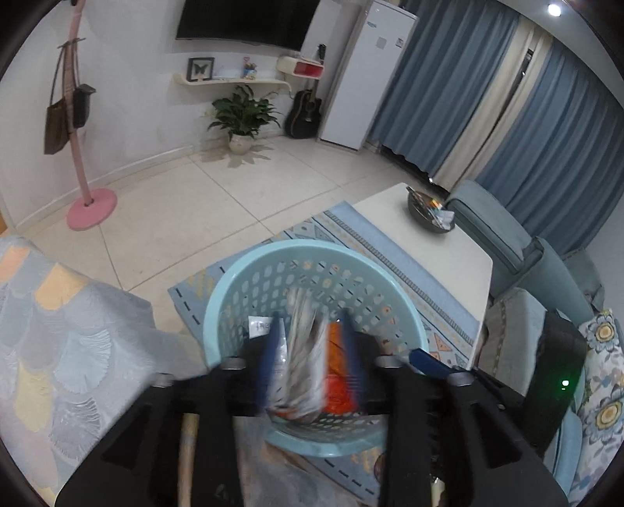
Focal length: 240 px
<question>Please compare the spot at pixel (192, 318) and the spot at pixel (259, 318) and say which is nearer to the camera. Answer in JSON.</question>
<answer>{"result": "spot at pixel (259, 318)"}</answer>
<question>Tell me how far into the scene the spot at pixel (458, 280) sits, measured from the camera. I need it in centimeters. A rough figure will do. Answer in JSON.</question>
<answer>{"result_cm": 81}</answer>
<question>camera to the spot at pixel (245, 71) distance pls
I need it in centimeters. A rough figure will do. Answer in JSON.</question>
<answer>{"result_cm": 132}</answer>
<question>What depth does the camera see the spot at pixel (423, 196) at? I need it in centimeters. A rough figure will do. Answer in JSON.</question>
<answer>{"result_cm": 102}</answer>
<question>What distance is the spot at pixel (148, 312) from the camera at? I need it in centimeters. A rough figure will do. Answer in JSON.</question>
<answer>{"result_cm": 20}</answer>
<question>Let me know the depth of the spot at pixel (423, 294). I need it in centimeters. A rough figure will do. Answer in JSON.</question>
<answer>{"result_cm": 70}</answer>
<question>Checking: how far is the spot at pixel (192, 318) from the spot at pixel (245, 71)? I need it in centimeters. A rough figure will do. Answer in JSON.</question>
<answer>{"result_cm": 176}</answer>
